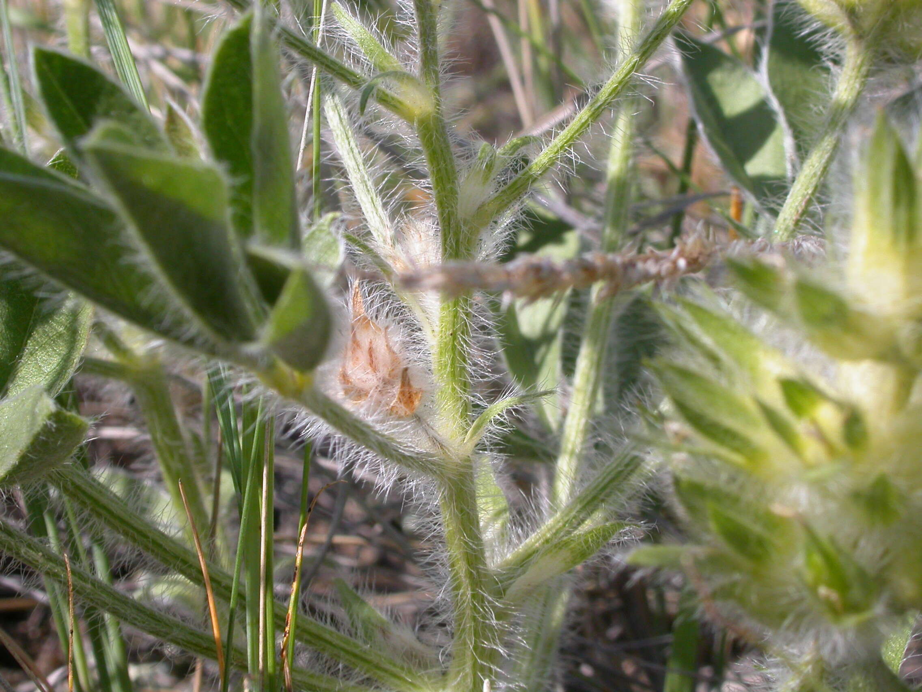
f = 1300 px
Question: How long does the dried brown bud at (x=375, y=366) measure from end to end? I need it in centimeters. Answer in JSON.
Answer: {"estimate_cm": 1.7}

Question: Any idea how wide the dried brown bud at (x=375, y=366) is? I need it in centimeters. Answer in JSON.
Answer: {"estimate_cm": 0.9}

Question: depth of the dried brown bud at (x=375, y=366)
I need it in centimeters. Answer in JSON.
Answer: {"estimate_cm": 16.7}

